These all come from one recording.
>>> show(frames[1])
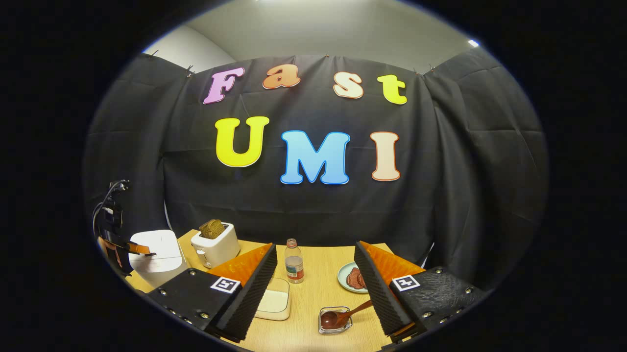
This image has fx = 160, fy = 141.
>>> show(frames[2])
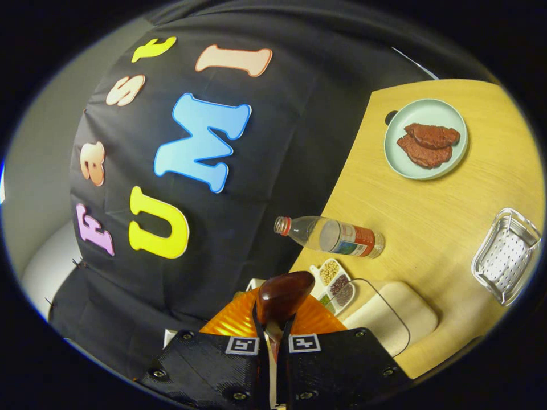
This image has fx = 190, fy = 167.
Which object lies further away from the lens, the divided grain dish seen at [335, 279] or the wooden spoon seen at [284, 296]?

the divided grain dish

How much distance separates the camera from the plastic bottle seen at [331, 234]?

around 28.5 cm

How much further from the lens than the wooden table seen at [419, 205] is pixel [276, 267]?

around 48.9 cm

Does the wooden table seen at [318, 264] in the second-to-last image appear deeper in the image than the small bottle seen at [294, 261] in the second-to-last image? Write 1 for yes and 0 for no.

1

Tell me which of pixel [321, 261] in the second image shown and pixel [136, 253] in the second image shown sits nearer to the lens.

pixel [321, 261] in the second image shown

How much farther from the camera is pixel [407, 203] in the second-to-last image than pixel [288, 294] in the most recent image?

71.3 cm

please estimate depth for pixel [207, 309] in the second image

around 74.1 cm

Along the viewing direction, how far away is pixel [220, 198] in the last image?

around 65.0 cm

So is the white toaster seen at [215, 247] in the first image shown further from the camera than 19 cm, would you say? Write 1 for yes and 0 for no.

1

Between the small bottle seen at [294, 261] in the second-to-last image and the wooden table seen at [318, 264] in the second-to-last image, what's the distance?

around 20.6 cm

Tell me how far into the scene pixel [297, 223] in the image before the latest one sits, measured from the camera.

around 81.9 cm

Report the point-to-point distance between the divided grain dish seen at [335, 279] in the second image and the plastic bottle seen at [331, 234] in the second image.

around 20.4 cm

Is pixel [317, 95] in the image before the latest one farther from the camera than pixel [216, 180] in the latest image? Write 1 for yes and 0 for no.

1

